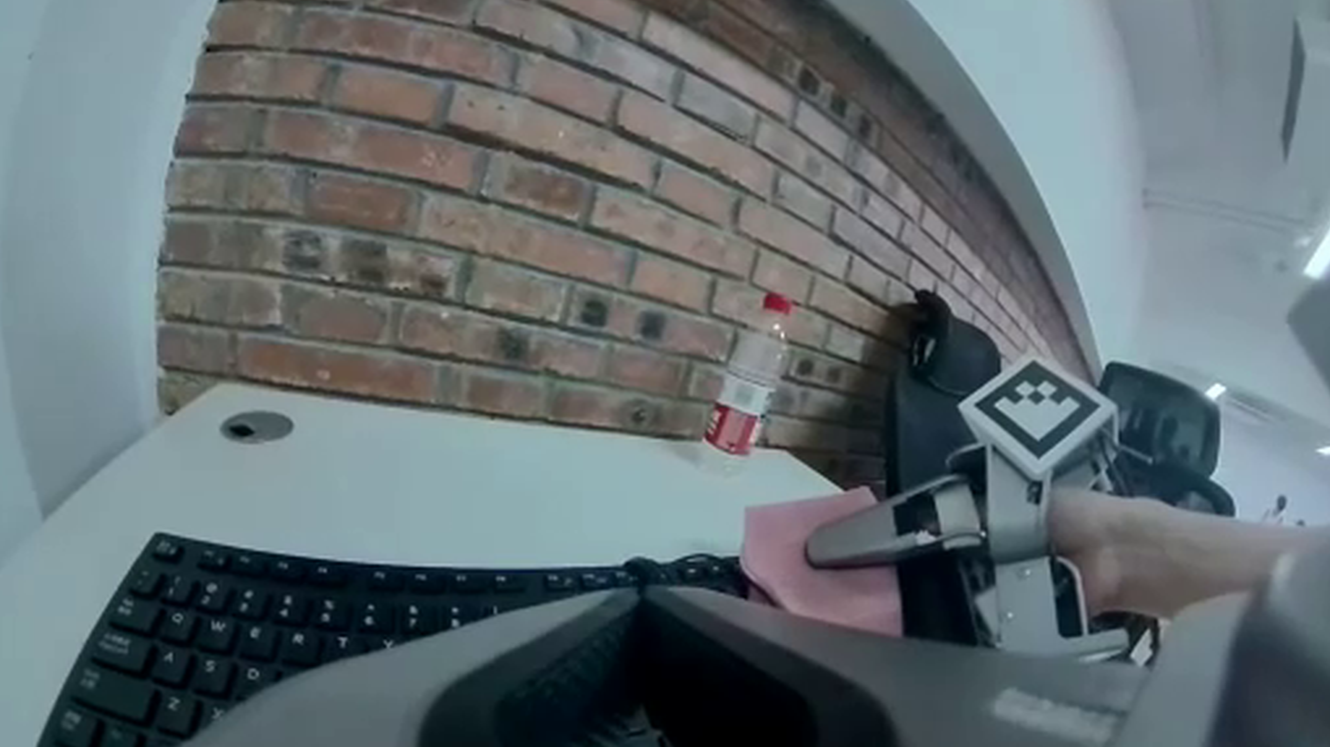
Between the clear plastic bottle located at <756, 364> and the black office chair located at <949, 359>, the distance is 434 millimetres.
